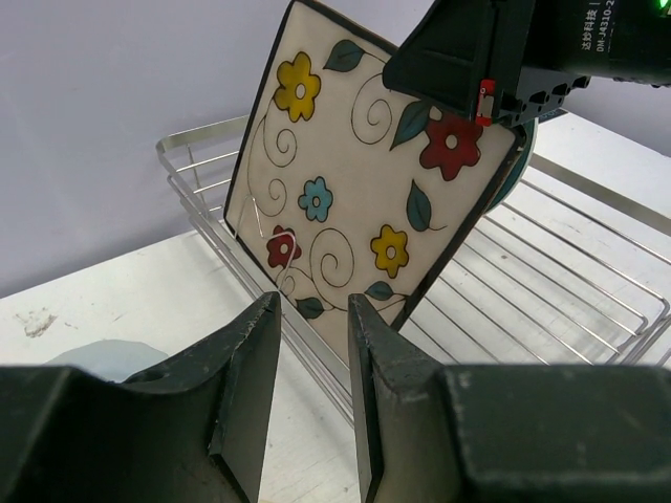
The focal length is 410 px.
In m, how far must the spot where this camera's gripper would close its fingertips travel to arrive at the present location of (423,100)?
0.137

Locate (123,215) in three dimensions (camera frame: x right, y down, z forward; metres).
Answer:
(-0.212, -0.041, 0.424)

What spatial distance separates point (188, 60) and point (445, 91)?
263 millimetres

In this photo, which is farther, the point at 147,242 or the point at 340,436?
the point at 147,242

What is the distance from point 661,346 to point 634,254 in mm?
128

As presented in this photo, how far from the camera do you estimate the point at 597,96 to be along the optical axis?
712 millimetres

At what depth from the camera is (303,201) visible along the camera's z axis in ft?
1.081

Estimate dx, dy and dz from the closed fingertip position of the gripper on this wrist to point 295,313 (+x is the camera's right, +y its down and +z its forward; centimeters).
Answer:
(-2.2, 3.2, 19.5)

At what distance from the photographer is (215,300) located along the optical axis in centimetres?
39.5

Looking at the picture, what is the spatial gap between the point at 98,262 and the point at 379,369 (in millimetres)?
441

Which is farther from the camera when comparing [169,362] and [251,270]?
[251,270]

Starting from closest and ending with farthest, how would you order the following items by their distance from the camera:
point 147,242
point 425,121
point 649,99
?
point 425,121
point 147,242
point 649,99

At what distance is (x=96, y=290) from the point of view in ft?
1.313

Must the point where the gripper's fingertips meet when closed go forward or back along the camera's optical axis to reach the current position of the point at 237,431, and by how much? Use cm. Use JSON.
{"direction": "back", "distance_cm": 6.5}

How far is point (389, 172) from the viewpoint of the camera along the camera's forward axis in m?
0.272

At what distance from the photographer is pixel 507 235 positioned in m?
0.476

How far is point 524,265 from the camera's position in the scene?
44.1 centimetres

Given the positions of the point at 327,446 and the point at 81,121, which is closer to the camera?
the point at 327,446

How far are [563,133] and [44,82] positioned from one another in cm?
69.0

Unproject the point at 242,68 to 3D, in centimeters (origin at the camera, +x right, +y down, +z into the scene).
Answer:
(-8.4, -18.5, 40.5)

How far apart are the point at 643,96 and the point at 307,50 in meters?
0.639

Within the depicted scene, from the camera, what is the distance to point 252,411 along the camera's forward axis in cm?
10.0

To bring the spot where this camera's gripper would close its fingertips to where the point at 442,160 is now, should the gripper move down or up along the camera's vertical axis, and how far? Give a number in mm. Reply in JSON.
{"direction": "up", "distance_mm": 73}

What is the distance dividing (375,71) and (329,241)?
0.123 meters

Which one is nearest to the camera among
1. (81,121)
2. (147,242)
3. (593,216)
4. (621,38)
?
(621,38)

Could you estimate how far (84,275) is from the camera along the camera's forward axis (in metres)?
0.413

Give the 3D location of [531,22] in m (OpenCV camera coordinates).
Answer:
(0.078, -0.089, 0.156)
